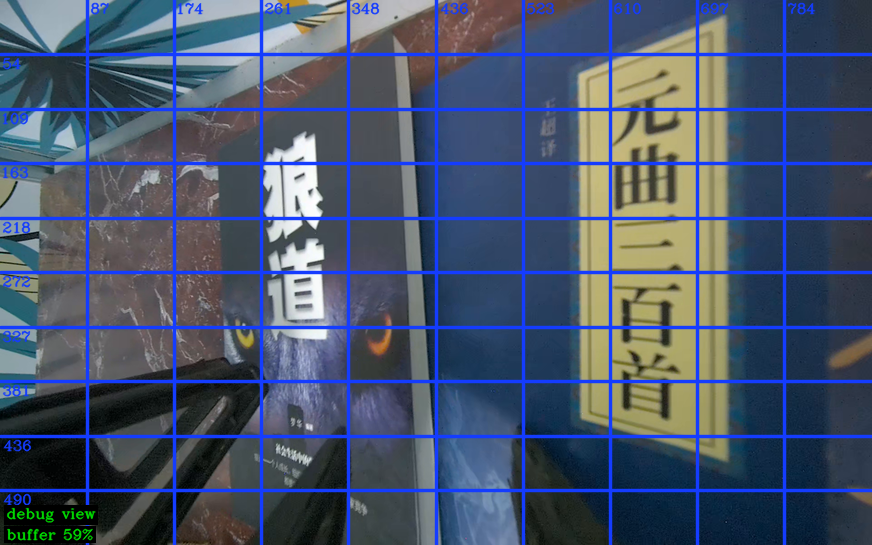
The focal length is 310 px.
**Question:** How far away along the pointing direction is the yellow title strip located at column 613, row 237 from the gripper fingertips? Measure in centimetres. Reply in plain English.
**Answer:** The yellow title strip located at column 613, row 237 lies ahead of the gripper tips, along the gripper axis, by 1.0 cm.

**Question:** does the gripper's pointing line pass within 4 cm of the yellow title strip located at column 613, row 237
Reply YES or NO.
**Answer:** NO

